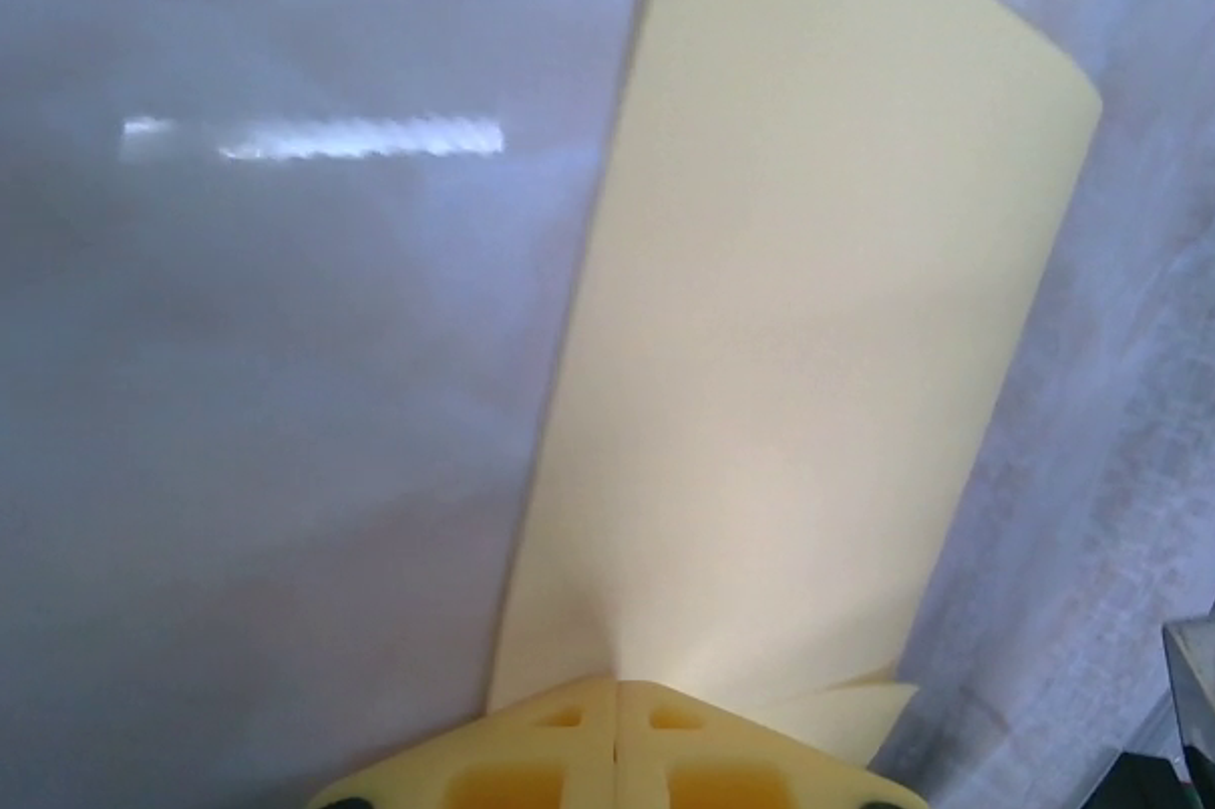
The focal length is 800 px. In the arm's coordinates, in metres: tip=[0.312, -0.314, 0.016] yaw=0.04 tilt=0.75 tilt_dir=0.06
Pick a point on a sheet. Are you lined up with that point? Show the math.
Sheet: at (783, 343)
Going straight down, the gripper lands at: (607, 711)
Offset right in the picture ≈ 0.027 m
Offset up in the picture ≈ 0.041 m
Picture right, in the arm's axes = (cos(yaw), sin(yaw)) = (cos(0.04), sin(0.04)) = (0.999, 0.040)
Picture up, in the arm's axes = (-sin(yaw), cos(yaw)) = (-0.040, 0.999)
Move = offset right × picture right + offset up × picture up = 0.027 × (0.999, 0.040) + 0.041 × (-0.040, 0.999) = (0.025, 0.042) m
Goal = tip + move = (0.312, -0.314) + (0.025, 0.042) = (0.337, -0.272) m
Length of the move = √(0.025² + 0.042²) = 0.049 m
Lined up (within 0.02 m)? 0.049 ≥ 0.02, so no
